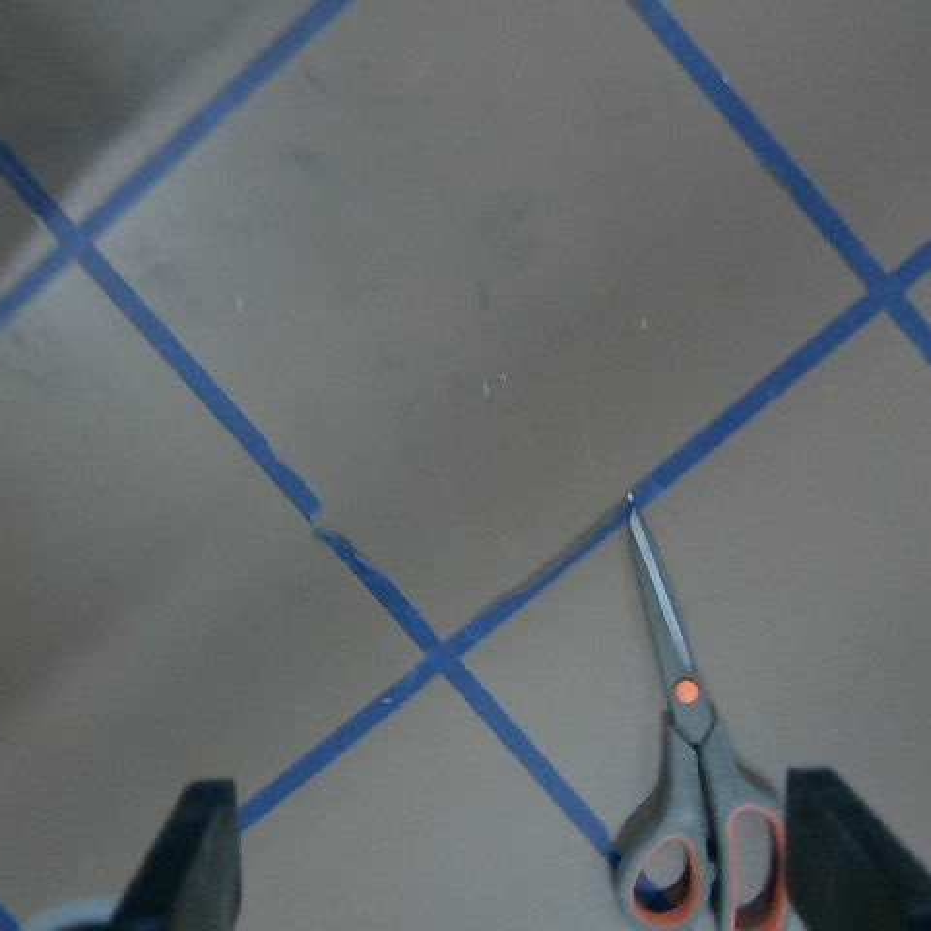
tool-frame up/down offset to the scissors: down: 117 millimetres
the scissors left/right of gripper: right
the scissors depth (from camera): 389 millimetres
